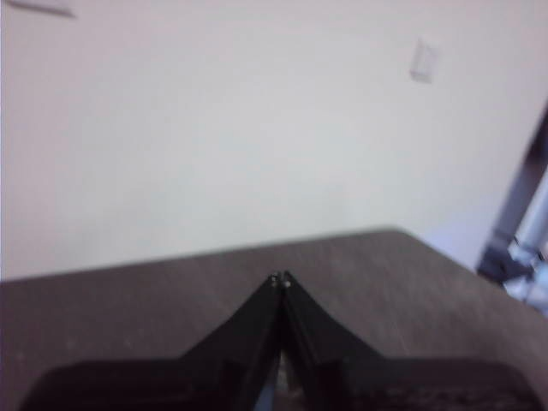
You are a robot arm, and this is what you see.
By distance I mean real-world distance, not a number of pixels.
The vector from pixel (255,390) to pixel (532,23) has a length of 1498mm.
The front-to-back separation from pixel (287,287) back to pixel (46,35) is 485mm.
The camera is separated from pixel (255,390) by 85mm.
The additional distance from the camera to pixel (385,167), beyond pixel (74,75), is 485mm.
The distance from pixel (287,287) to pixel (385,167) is 1064mm.
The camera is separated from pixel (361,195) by 1126mm.
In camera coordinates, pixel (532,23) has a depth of 1206mm.
